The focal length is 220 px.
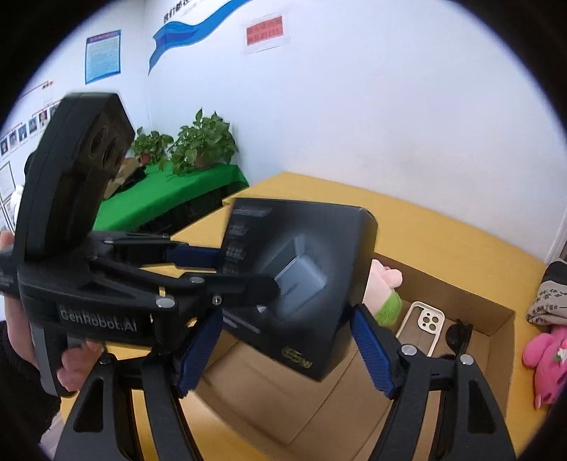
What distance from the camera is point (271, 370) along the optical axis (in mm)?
288

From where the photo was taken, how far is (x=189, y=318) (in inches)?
3.16

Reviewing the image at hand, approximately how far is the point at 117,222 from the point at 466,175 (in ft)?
4.587

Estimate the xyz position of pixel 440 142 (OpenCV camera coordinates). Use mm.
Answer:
(529, -353, 539)

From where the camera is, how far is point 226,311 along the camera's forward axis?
0.495 ft

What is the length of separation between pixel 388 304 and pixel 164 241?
0.976 ft

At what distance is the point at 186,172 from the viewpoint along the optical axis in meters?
1.205

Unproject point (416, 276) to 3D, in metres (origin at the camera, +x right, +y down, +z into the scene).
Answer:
(0.232, 0.054, 0.333)

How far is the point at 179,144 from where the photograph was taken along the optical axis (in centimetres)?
103.4

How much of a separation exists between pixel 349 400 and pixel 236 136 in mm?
1255

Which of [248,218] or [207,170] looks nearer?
[248,218]

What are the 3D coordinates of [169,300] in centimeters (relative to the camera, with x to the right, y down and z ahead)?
(-4.3, 2.0, 7.2)

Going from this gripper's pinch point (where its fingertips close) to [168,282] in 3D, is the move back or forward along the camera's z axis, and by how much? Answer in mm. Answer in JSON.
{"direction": "back", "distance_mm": 45}

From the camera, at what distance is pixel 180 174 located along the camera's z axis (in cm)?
118.8

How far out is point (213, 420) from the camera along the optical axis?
0.223 metres

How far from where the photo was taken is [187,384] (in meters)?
0.066

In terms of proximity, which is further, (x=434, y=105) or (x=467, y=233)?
(x=467, y=233)

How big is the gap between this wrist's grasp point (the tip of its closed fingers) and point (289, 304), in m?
0.004

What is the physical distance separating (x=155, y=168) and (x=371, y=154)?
1.597 metres

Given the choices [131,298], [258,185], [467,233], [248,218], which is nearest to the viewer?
[131,298]

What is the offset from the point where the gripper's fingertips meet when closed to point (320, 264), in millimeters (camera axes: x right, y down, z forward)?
(18, -26, -10)

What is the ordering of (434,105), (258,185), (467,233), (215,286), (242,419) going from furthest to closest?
(258,185) → (467,233) → (434,105) → (242,419) → (215,286)

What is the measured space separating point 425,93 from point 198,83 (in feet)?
4.214

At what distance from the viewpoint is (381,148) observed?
2.278 ft

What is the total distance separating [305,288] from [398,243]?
499mm

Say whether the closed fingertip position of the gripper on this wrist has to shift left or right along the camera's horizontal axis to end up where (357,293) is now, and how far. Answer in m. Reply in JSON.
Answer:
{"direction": "right", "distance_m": 0.041}

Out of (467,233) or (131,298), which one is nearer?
(131,298)
